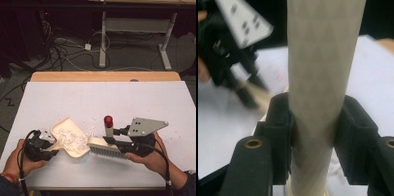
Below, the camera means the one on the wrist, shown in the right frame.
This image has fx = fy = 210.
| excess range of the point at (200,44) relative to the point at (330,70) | 19 cm |
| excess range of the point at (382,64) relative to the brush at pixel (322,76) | 40 cm |
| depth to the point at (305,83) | 8 cm |
